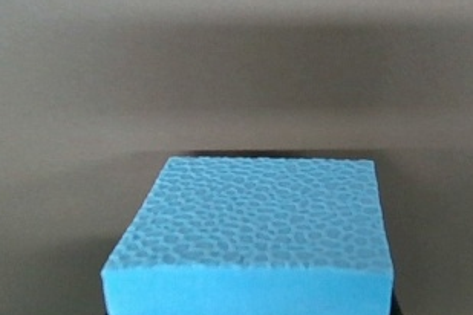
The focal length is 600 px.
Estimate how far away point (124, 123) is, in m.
0.18
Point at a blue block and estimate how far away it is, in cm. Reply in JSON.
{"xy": [248, 277], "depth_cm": 12.5}
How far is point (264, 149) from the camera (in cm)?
18.3
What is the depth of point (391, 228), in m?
0.19
